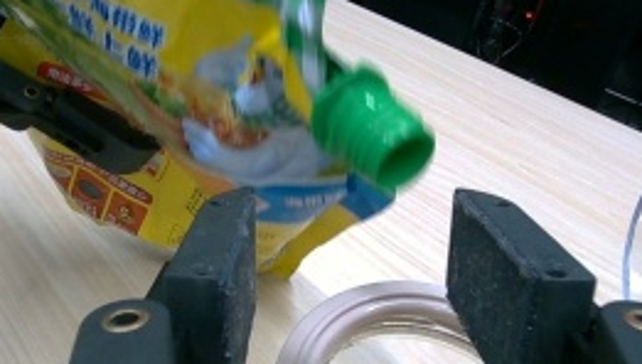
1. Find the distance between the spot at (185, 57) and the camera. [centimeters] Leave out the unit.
13.8
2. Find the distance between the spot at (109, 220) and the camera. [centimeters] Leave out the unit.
24.5
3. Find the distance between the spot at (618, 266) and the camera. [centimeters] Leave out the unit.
33.0
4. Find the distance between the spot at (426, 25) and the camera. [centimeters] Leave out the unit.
164.4
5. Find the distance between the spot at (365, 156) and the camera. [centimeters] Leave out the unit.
11.9
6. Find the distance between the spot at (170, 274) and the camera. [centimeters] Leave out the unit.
7.2
